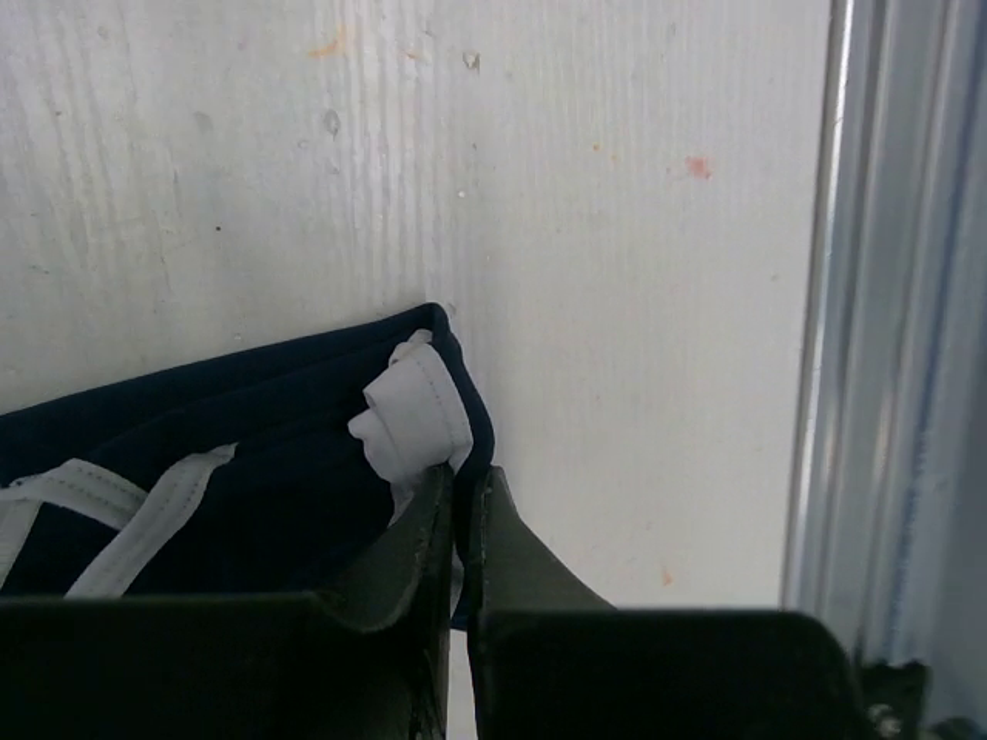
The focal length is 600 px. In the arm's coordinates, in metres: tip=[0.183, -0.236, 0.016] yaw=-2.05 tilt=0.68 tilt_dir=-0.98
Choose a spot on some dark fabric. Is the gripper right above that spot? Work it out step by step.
Dark fabric: at (296, 504)
Going straight down, the gripper lands at: (456, 457)
Error right in the image ≈ -0.041 m
Error up in the image ≈ -0.002 m
Image right, in the arm's axes = (cos(yaw), sin(yaw)) = (cos(-2.05), sin(-2.05)) = (-0.461, -0.887)
Image up, in the arm's axes = (-sin(yaw), cos(yaw)) = (0.887, -0.461)
Move = error right * image right + error up * image up = -0.041 * (-0.461, -0.887) + (-0.002) * (0.887, -0.461) = (0.017, 0.037) m
New position = tip + move = (0.183, -0.236) + (0.017, 0.037) = (0.200, -0.199) m
Length of the move = sqrt(0.017^2 + 0.037^2) = 0.041 m
Lined up (within 0.02 m)? 0.041 >= 0.02, so no
